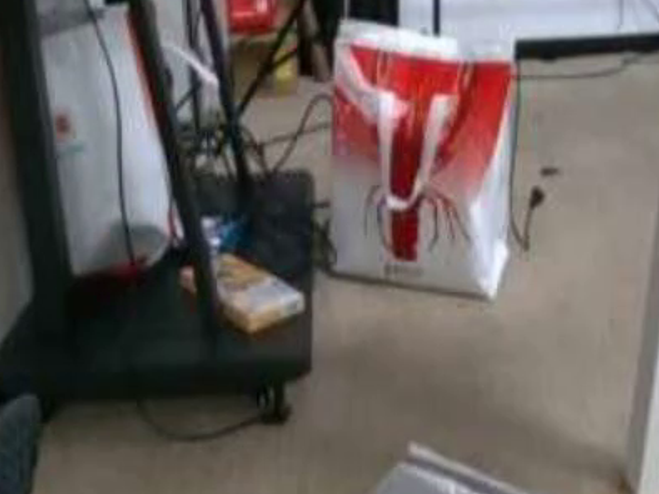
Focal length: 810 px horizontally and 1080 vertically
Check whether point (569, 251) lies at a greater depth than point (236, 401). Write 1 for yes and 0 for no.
1
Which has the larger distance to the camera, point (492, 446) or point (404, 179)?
point (404, 179)
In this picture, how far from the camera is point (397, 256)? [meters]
1.34
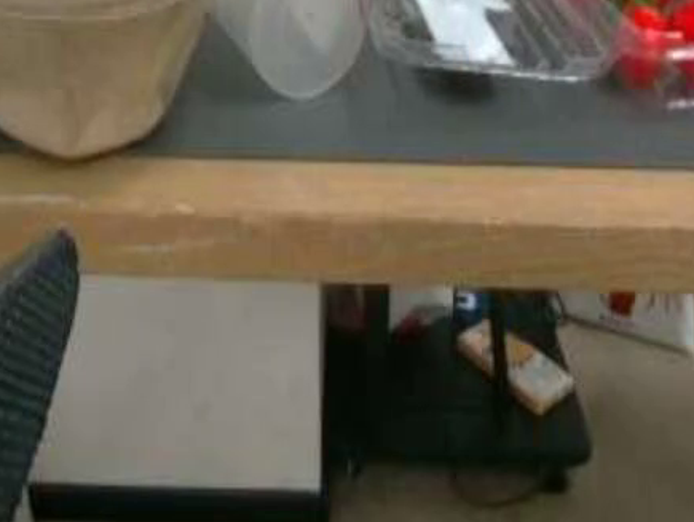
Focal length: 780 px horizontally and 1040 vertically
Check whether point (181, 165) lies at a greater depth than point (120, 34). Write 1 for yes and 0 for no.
1
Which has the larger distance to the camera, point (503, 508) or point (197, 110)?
point (503, 508)
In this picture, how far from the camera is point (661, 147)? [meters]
0.31
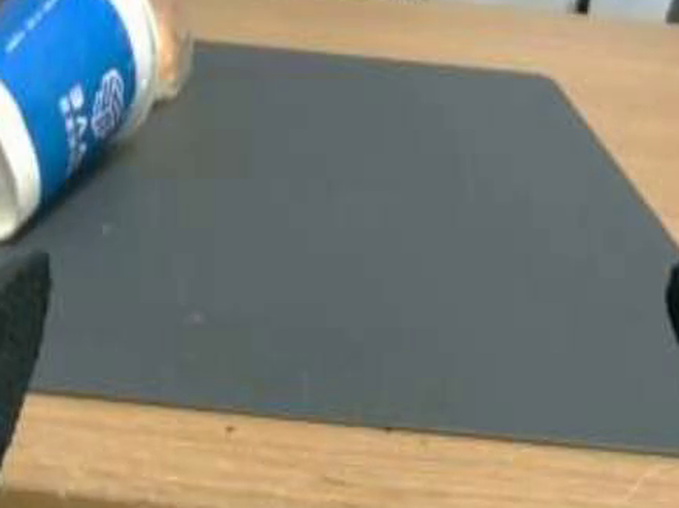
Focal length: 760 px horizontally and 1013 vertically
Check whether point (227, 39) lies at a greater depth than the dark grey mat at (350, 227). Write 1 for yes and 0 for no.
1
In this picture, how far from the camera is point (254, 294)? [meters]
0.30
